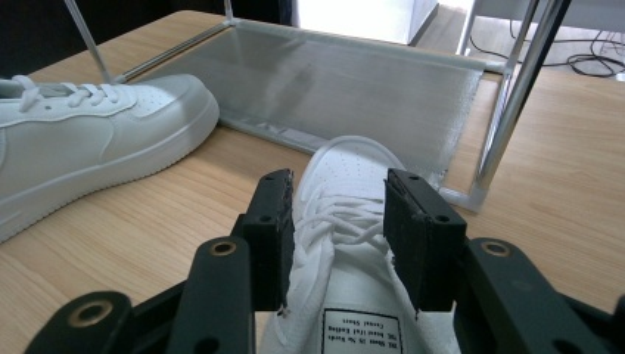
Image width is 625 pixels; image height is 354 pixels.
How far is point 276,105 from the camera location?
391 millimetres

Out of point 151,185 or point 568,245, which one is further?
point 151,185

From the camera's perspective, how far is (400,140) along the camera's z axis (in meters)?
0.333

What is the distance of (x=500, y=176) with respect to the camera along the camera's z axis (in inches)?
11.60

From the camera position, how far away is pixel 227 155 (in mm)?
332

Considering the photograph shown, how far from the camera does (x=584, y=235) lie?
0.812 ft

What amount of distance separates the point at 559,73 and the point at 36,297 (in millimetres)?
604

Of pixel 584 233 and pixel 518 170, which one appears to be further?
pixel 518 170

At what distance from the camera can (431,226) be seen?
7.4 cm

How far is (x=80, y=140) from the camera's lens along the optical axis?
26.6cm

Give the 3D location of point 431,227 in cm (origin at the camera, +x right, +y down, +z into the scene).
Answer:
(2.8, 1.2, 7.4)

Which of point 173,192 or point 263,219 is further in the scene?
point 173,192

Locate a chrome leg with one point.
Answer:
[516,95]

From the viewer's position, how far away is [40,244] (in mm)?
265

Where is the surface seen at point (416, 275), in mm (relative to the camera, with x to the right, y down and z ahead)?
(26, 25, 80)

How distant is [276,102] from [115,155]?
0.186m

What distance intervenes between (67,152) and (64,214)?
61 millimetres

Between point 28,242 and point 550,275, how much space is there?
408 mm
